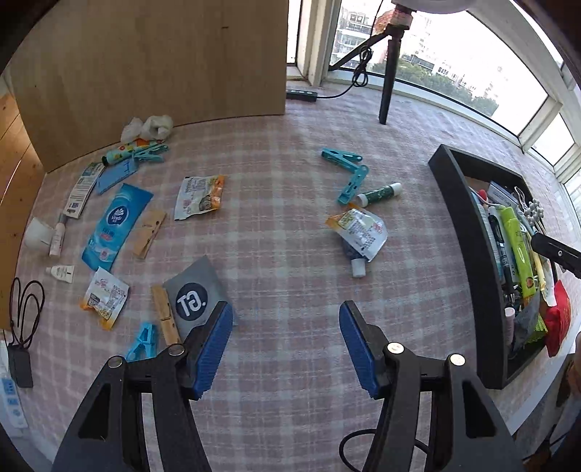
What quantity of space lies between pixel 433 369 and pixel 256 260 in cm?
17.7

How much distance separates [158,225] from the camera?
22.3 centimetres

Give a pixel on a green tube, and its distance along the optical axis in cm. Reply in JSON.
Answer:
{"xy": [381, 192], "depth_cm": 23.6}

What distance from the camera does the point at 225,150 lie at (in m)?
0.269

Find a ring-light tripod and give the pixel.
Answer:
(389, 73)

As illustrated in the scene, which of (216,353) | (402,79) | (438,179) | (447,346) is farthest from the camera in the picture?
(402,79)

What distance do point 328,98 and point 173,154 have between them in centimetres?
27.3

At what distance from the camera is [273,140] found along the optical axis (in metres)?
0.276

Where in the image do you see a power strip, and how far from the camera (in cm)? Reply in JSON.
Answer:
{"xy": [301, 95], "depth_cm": 30.9}

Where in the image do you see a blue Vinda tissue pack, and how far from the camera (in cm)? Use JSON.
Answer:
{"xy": [116, 225], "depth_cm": 22.4}

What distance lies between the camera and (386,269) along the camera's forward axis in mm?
212

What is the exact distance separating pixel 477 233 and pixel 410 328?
0.148 metres

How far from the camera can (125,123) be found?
25.8 centimetres

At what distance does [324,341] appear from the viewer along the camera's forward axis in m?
0.187

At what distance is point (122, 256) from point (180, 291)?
0.095 metres

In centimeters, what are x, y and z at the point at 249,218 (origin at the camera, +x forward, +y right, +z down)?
(23.1, -3.9, -3.2)

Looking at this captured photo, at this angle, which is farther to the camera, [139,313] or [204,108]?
[204,108]

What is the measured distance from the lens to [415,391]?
5.1 cm

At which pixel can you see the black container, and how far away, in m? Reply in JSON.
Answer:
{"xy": [458, 218], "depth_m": 0.228}

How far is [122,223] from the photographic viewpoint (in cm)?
22.6

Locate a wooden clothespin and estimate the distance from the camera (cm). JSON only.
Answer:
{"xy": [165, 320], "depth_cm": 18.3}

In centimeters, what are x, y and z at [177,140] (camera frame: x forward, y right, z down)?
(27.8, -16.4, -16.3)

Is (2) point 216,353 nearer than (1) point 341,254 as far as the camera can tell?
Yes
